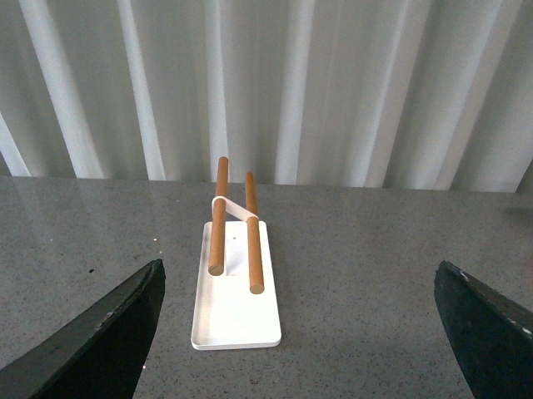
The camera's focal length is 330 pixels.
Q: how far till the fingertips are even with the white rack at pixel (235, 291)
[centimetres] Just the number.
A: 26
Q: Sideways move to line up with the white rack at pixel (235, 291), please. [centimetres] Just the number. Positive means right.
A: -5
